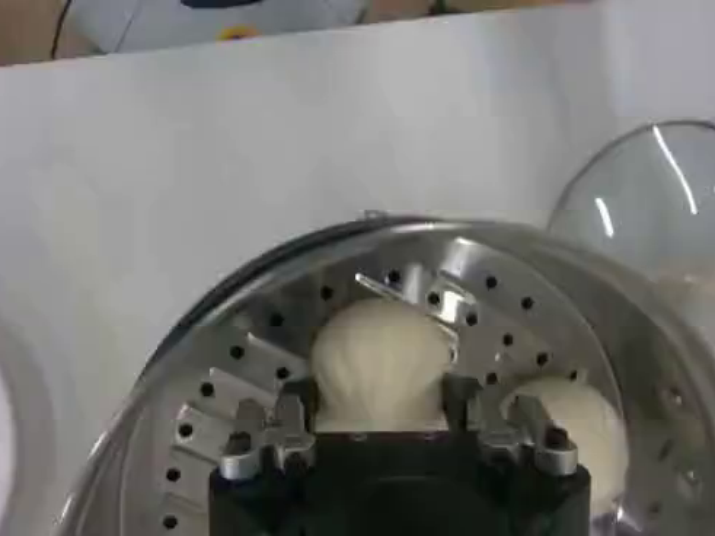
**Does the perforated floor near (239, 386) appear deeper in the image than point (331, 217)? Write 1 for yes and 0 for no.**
0

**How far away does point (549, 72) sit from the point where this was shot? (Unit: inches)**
16.5 inches

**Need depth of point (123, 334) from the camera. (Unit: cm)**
36.1 centimetres

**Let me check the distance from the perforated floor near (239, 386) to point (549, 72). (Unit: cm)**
37.5 centimetres

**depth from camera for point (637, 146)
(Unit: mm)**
438 millimetres

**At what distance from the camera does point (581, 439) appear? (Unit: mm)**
226 millimetres

